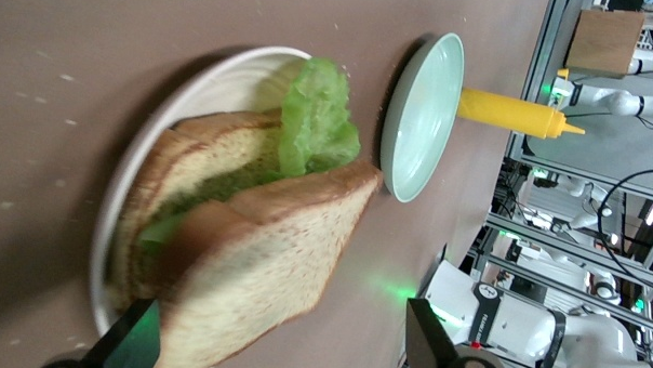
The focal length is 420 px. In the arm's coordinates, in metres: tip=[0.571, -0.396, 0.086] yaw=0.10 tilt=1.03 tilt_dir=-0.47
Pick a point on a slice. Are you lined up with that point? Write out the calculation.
Slice: pixel (248, 263)
Where the gripper would land, going straight down: (223, 269)
Error right in the image: about 0.012 m
Error up in the image: about -0.006 m
Image right, in the arm's axes = (cos(yaw), sin(yaw)) = (cos(0.10), sin(0.10)) = (0.995, 0.100)
Image up, in the arm's axes = (-sin(yaw), cos(yaw)) = (-0.100, 0.995)
Move = error right * image right + error up * image up = 0.012 * (0.995, 0.100) + (-0.006) * (-0.100, 0.995) = (0.013, -0.005) m
New position = tip + move = (0.571, -0.396) + (0.013, -0.005) = (0.584, -0.401) m
Distance to move = sqrt(0.013^2 + (-0.005)^2) = 0.014 m
Lined up (within 0.02 m)? 0.014 < 0.02, so yes
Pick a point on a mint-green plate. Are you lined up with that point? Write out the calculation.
Mint-green plate: pixel (421, 114)
Where the gripper would land, going straight down: (223, 269)
Error right in the image: about 0.370 m
Error up in the image: about -0.101 m (measured in the arm's xy plane; from this camera angle, the point appears above the landing spot)
Image right, in the arm's axes = (cos(yaw), sin(yaw)) = (cos(0.10), sin(0.10)) = (0.995, 0.100)
Image up, in the arm's axes = (-sin(yaw), cos(yaw)) = (-0.100, 0.995)
Move = error right * image right + error up * image up = 0.370 * (0.995, 0.100) + (-0.101) * (-0.100, 0.995) = (0.378, -0.063) m
New position = tip + move = (0.571, -0.396) + (0.378, -0.063) = (0.949, -0.459) m
Distance to move = sqrt(0.378^2 + (-0.063)^2) = 0.383 m
Lined up (within 0.02 m)? 0.383 >= 0.02, so no
